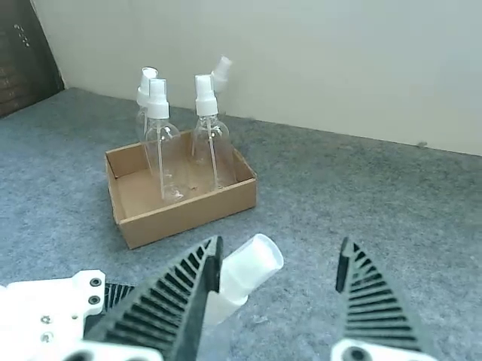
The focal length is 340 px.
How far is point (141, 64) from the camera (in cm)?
61.4
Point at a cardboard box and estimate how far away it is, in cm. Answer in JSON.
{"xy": [144, 219], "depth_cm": 34.5}
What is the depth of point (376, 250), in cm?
34.0
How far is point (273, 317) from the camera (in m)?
0.292
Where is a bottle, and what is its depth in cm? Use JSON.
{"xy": [163, 143], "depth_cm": 37.9}
